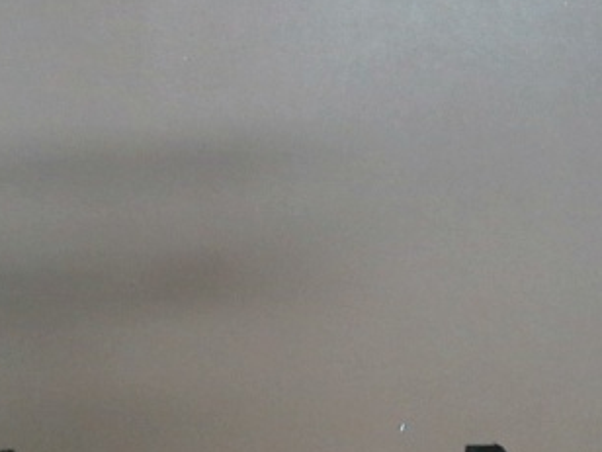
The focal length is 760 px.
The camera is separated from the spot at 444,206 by 23.1 inches.
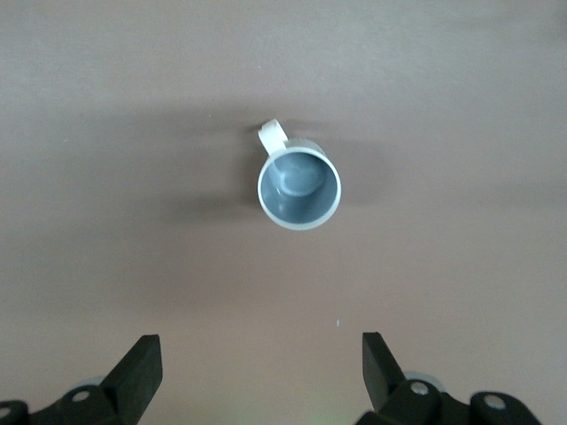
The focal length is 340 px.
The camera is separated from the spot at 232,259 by 18.8 inches.
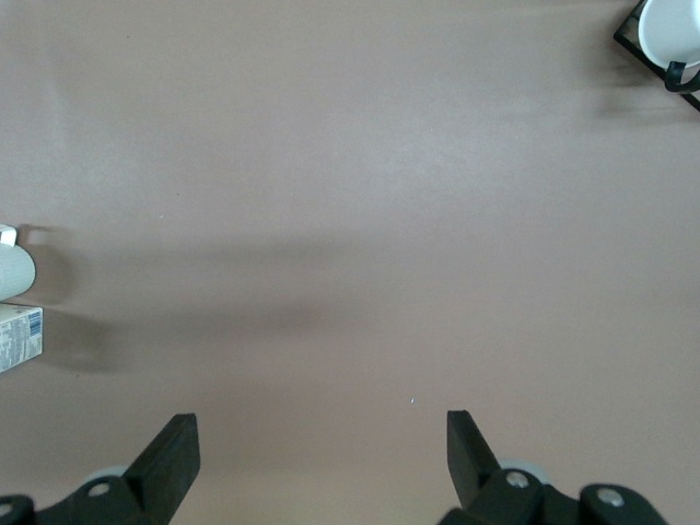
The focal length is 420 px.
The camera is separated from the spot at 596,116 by 21.2 inches.
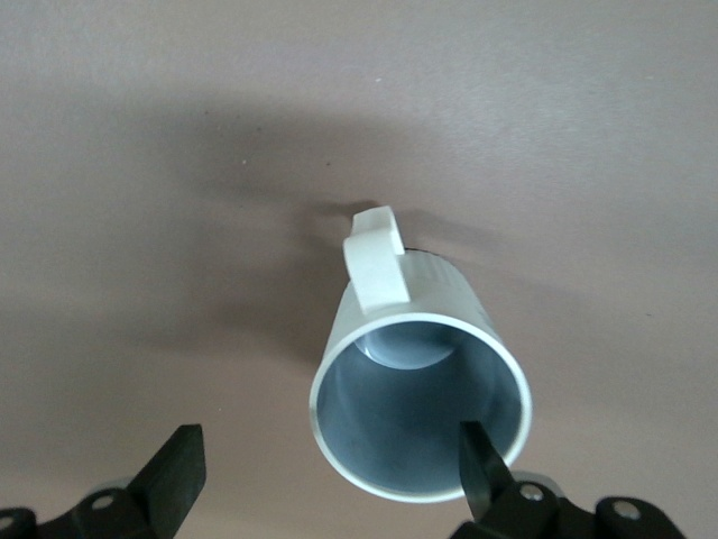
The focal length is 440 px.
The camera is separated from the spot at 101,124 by 8.9 inches.
